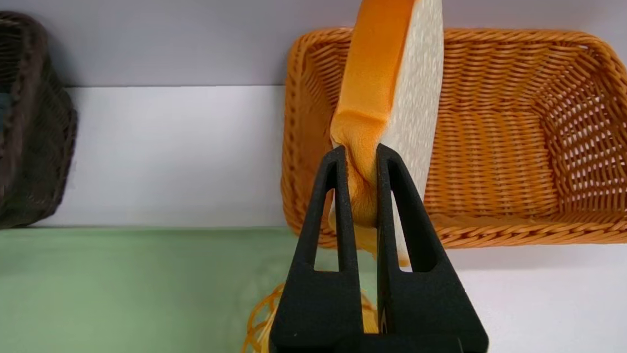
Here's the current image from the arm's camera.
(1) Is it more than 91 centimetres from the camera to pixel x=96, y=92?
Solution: No.
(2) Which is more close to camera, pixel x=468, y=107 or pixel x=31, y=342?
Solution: pixel x=31, y=342
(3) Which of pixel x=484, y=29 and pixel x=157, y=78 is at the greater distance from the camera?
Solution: pixel x=157, y=78
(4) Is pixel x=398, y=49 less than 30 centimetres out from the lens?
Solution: Yes.
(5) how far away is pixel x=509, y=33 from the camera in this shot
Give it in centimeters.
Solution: 32.1
